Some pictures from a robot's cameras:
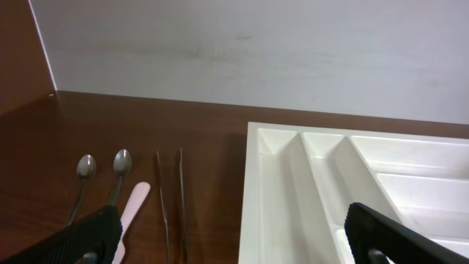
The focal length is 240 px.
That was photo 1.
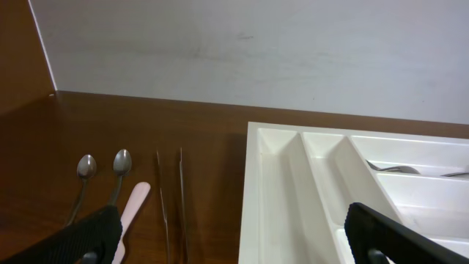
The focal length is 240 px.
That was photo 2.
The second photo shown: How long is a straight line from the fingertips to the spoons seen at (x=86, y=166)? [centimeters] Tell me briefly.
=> Close to 34.9 centimetres.
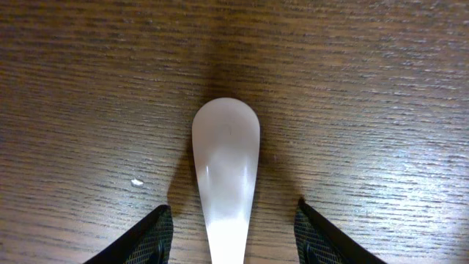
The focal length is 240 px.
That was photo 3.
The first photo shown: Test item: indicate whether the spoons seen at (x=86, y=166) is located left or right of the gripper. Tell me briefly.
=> Confirmed: left.
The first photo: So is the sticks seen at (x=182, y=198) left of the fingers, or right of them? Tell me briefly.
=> I'd say left.
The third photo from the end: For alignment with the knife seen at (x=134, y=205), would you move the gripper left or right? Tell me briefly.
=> I'd say left.
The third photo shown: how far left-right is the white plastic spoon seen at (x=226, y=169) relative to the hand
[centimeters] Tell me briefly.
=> Approximately 0.2 centimetres left.
